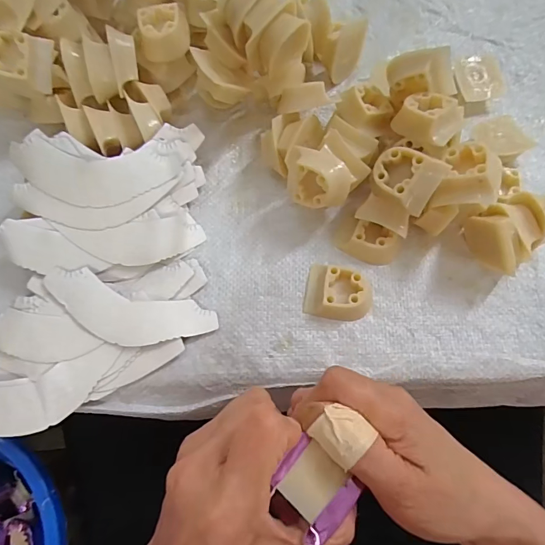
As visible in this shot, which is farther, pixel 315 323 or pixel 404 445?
pixel 315 323

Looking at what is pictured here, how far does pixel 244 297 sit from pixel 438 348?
14.1 centimetres

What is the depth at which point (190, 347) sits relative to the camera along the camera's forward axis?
269mm

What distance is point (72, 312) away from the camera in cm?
26.2

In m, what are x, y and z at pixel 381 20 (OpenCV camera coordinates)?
(0.103, -0.238, 0.372)

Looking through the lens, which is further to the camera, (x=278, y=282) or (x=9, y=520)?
(x=9, y=520)

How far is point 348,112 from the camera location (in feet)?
0.942

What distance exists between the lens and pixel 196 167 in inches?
11.66

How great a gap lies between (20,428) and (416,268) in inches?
11.47

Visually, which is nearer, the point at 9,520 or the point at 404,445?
the point at 404,445

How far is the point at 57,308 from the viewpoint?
26.3 centimetres

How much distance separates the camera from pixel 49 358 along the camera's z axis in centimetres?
25.4

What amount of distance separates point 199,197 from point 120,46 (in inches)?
4.62

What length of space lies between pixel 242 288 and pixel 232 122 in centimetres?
14.9

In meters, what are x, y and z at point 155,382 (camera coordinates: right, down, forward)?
(-0.080, 0.075, 0.264)

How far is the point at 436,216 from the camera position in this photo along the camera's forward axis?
0.270m

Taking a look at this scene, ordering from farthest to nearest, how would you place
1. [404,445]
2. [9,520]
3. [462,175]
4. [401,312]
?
[9,520], [401,312], [462,175], [404,445]

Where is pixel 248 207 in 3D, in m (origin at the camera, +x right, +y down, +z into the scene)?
(-0.019, -0.051, 0.308)

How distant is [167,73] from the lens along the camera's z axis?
1.030 feet

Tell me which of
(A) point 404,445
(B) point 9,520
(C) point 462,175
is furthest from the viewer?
(B) point 9,520

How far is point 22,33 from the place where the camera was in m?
0.268

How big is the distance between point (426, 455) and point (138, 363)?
0.182 metres

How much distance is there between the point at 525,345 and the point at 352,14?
0.336 metres
